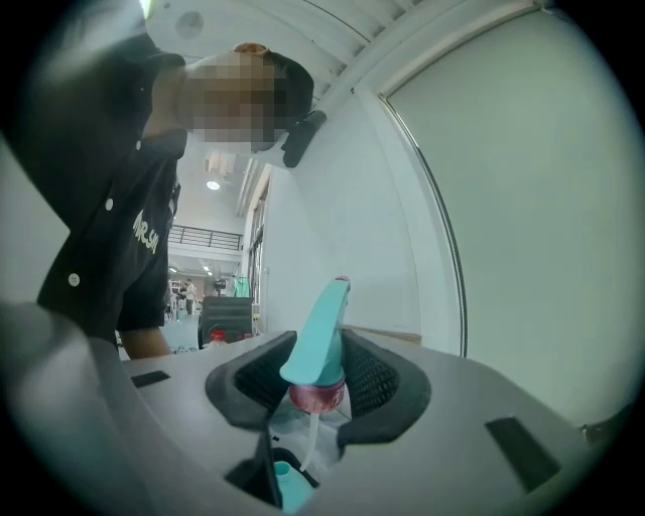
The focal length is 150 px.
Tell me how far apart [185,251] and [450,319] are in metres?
5.294

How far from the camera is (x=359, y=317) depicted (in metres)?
0.685

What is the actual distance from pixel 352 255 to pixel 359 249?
0.054 m

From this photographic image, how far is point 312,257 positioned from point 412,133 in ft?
3.403

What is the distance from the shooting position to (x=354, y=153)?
0.854m

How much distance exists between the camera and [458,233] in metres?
0.493

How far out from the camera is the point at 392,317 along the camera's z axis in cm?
54.6

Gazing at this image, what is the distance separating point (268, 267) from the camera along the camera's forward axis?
1819 millimetres

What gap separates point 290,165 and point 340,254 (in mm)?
1417

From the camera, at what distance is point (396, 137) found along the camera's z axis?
0.570m

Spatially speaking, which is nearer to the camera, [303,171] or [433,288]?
[433,288]

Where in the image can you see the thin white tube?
(313,427)

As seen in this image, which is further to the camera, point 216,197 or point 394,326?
point 216,197

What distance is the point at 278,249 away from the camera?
5.335ft

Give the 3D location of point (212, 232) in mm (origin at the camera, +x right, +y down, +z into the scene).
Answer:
(-3224, -649, 3996)

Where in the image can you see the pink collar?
(317, 396)

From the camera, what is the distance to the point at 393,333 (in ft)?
1.708

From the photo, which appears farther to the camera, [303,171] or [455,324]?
[303,171]

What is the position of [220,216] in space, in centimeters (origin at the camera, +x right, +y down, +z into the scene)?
(-308.5, -117.4, 416.9)
